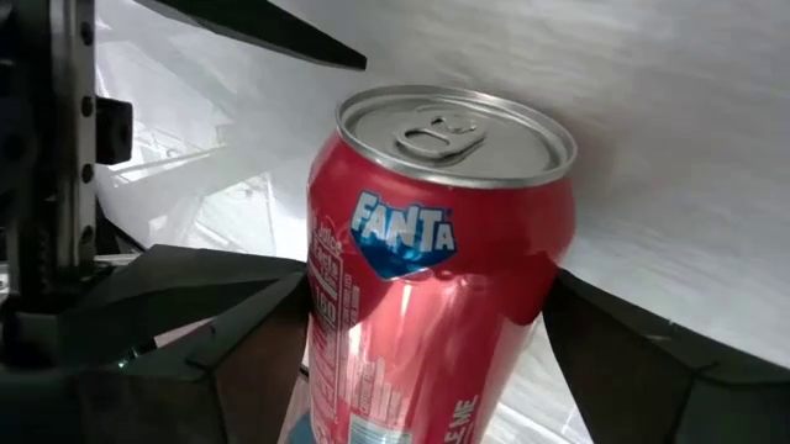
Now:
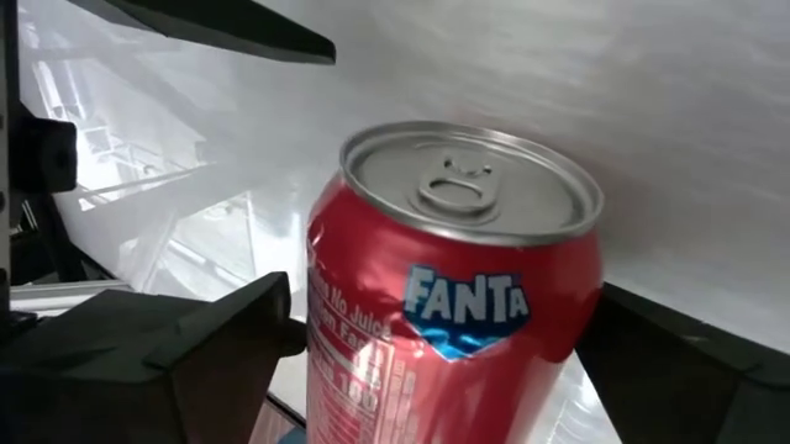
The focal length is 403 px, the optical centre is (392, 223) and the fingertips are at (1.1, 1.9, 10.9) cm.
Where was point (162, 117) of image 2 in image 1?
[188, 102]
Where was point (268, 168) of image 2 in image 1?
[286, 149]
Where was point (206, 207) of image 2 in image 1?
[228, 187]
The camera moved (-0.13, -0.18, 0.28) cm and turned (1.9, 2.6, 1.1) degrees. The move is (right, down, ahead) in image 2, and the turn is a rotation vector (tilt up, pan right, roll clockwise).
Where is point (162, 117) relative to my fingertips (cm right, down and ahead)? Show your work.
Match in image 1: (188, 102)
Lens distortion: small
With the camera's turn undone = (188, 102) rotated by (-1.9, -2.6, -1.1) degrees = (164, 118)
Disparity in x = 164 - 162 = 2 px, too small to triangulate
Estimated depth ≈ 20.5 cm
Right of the camera ≈ -11.9 cm
Down from the camera ≈ -5.4 cm
Offset = (right, down, depth) - fingertips = (-11.9, -5.4, 20.5) - (1.1, 1.9, 10.9) = (-13.0, -7.3, 9.6) cm
Between the fingers? no
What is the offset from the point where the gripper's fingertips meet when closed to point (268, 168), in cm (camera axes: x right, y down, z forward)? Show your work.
Match in image 1: (286, 149)
Lens distortion: small
With the camera's turn undone = (286, 149) rotated by (-1.9, -2.6, -1.1) degrees = (266, 164)
Disparity in y = 164 - 168 = -4 px, too small to triangulate
Estimated depth ≈ 17.4 cm
Right of the camera = (x - centre x) * depth / focal length = (268 - 392) * 17.4 / 403 = -5.4 cm
Down from the camera = (y - centre y) * depth / focal length = (168 - 223) * 17.4 / 403 = -2.4 cm
Offset = (right, down, depth) - fingertips = (-5.4, -2.4, 17.4) - (1.1, 1.9, 10.9) = (-6.5, -4.3, 6.5) cm
Between the fingers? no
